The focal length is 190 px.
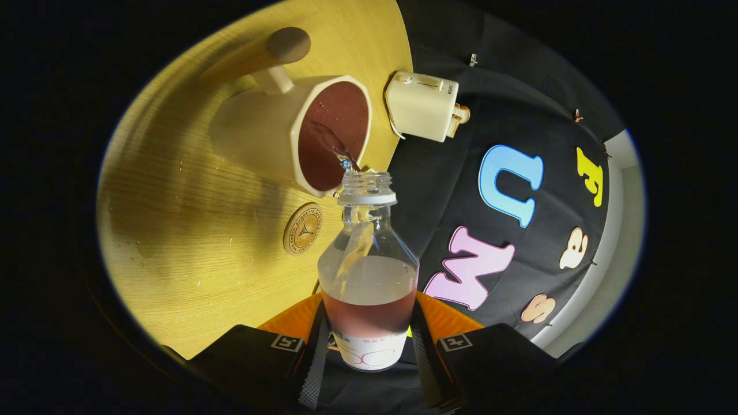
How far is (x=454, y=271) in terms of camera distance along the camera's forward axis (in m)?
0.61

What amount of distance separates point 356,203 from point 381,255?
31mm

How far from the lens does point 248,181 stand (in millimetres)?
155

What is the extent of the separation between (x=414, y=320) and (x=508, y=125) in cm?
86.1

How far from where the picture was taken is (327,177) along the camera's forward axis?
0.357 feet

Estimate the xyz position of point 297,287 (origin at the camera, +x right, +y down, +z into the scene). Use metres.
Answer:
(-0.136, 0.147, 0.295)

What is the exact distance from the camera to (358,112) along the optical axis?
0.11 meters

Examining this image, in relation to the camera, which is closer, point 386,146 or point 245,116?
point 245,116

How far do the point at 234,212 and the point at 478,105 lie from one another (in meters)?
0.89

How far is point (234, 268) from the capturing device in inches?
6.39

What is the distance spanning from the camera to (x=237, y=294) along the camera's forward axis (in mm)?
169

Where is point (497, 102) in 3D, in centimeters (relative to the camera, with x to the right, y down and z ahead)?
(54.7, -57.0, 55.3)

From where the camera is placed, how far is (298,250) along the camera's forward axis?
264 mm

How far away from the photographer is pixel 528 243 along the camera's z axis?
1.806 feet

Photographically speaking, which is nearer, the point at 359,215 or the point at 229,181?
the point at 359,215

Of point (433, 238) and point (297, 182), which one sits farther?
point (433, 238)

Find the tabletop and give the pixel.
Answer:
[189,230]

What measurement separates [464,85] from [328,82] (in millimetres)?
903
